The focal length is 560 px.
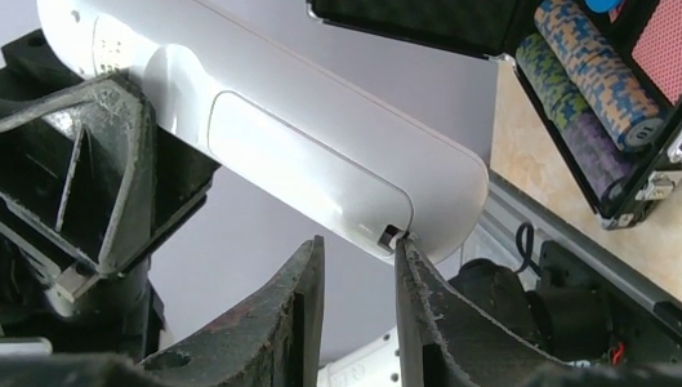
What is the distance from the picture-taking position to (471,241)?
74.4 centimetres

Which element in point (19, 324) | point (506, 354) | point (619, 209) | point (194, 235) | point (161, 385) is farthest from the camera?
point (194, 235)

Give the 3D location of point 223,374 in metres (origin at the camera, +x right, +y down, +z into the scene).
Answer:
(-0.013, 0.021, 0.065)

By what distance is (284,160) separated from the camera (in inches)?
5.89

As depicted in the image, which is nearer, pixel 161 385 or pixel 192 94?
pixel 161 385

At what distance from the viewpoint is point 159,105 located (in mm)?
161

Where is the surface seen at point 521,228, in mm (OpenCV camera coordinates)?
(181, 35, 548)

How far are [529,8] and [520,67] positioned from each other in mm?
57

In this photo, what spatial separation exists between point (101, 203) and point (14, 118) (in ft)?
0.13

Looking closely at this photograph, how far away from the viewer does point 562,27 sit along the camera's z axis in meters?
0.43

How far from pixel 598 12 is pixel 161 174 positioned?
14.12 inches

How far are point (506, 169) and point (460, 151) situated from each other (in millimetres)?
524

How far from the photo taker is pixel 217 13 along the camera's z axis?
15.1cm

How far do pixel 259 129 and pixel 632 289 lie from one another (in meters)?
0.39

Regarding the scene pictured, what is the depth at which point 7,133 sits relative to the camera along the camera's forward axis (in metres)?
0.21

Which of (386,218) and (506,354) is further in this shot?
(386,218)

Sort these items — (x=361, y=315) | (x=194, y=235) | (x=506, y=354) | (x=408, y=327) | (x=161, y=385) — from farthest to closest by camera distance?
(x=361, y=315)
(x=194, y=235)
(x=408, y=327)
(x=506, y=354)
(x=161, y=385)

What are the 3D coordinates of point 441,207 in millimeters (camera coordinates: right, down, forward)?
(26, 3, 143)

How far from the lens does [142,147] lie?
0.557 feet

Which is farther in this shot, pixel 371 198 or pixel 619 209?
pixel 619 209

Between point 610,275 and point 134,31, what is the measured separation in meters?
0.43

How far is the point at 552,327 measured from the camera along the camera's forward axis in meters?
0.44

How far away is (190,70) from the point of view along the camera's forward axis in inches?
5.90
